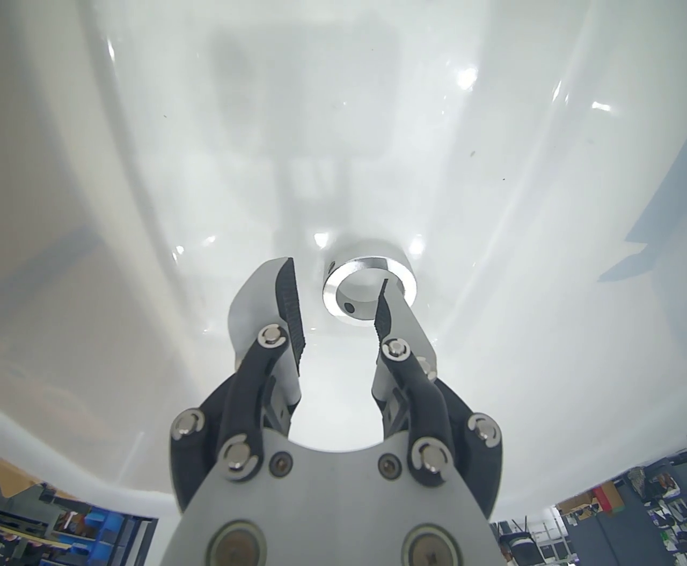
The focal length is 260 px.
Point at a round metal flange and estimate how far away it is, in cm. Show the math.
Location: (371, 262)
Endpoints: (324, 303), (408, 261)
Apparent size = sqrt((408 - 324)^2 + (303 - 261)^2) = 94 px
True size ≈ 4.9 cm
Distance = focal length * true size / apparent size = 260 * 4.9 / 94 = 13.6 cm
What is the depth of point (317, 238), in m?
0.131
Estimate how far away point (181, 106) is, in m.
0.095
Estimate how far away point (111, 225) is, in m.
0.123
